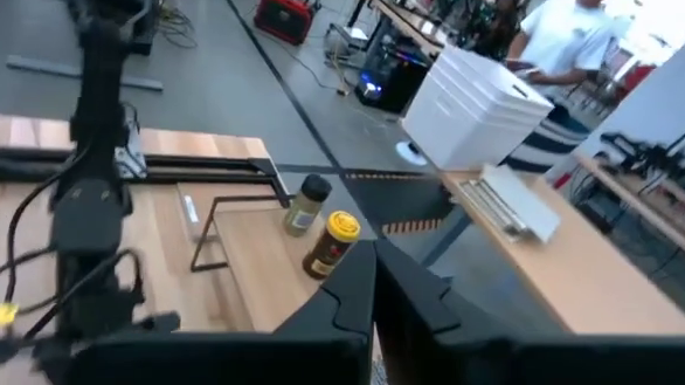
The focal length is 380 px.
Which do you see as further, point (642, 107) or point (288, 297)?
point (642, 107)

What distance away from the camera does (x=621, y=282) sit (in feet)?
4.27

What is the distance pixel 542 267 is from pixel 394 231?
1334 mm

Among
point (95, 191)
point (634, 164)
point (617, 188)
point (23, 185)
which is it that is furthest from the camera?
point (634, 164)

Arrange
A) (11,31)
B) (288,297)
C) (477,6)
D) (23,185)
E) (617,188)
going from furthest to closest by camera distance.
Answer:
1. (477,6)
2. (617,188)
3. (11,31)
4. (23,185)
5. (288,297)

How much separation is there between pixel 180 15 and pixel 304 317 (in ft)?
13.03

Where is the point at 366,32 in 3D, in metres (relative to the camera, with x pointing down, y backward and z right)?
(-1.891, -4.478, 0.281)

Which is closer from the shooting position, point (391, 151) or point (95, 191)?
point (95, 191)

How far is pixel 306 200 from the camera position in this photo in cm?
59.2

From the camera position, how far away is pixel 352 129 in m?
3.24

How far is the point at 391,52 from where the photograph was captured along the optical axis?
356.4 centimetres

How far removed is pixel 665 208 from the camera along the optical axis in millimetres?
2556

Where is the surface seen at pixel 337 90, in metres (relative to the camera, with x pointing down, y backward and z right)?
(-0.989, -3.694, -0.053)

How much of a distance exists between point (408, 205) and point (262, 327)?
7.675 ft

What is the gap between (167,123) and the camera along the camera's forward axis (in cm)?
222.5

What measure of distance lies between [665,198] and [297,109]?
2.78 m

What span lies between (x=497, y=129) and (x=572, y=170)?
2013mm

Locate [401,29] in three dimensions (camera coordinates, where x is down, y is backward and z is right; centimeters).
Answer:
(-145.0, -338.7, 52.5)

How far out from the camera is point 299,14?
12.731 ft

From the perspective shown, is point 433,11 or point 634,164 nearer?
point 634,164

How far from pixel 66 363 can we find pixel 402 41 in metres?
3.87

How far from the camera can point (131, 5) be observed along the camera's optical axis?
47.0cm

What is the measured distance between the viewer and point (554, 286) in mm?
1089
